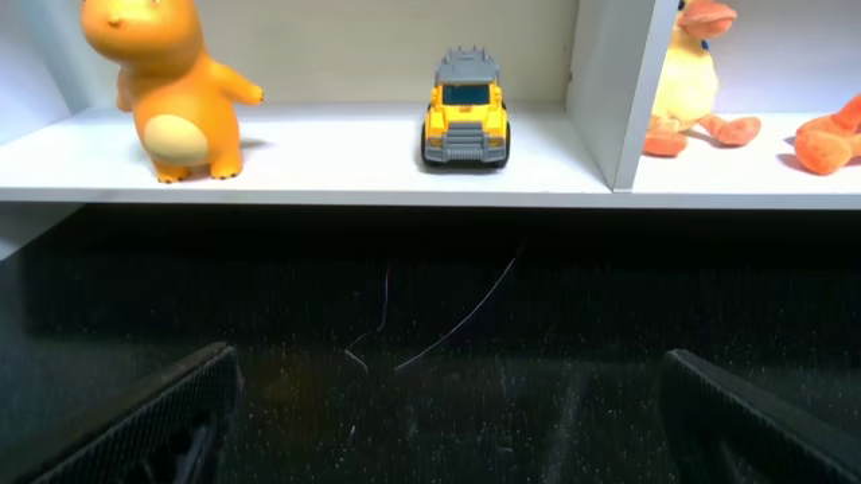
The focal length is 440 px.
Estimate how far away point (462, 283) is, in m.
0.36
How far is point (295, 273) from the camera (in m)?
0.38
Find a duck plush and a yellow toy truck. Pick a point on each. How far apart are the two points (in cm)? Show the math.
Duck plush: pixel (689, 82), depth ≈ 33.1 cm
Yellow toy truck: pixel (464, 128), depth ≈ 29.4 cm
Offset across the image ≈ 18.2 cm
Depth offset = 33.1 − 29.4 = 3.7 cm
Total distance = √(offset across the image² + depth offset²) = √(18.2² + 3.7²) = 18.6 cm
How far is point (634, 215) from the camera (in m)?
0.44
